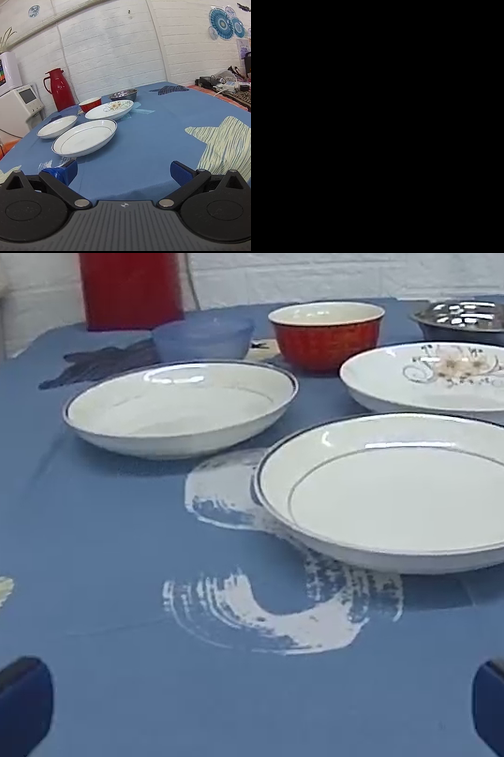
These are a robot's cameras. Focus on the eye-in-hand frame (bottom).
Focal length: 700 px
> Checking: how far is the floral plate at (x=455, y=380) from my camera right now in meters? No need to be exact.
About 0.58 m
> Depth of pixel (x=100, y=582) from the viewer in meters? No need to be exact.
About 0.35 m
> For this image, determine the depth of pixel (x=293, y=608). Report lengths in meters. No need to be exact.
About 0.32 m
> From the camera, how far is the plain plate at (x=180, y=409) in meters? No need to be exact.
About 0.55 m
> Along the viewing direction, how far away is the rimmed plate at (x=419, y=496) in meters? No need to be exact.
About 0.39 m
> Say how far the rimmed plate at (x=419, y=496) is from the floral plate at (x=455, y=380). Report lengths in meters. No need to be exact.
About 0.23 m
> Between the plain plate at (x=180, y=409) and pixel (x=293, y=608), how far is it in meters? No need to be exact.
About 0.27 m
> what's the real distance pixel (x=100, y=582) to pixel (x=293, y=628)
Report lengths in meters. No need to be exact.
About 0.11 m
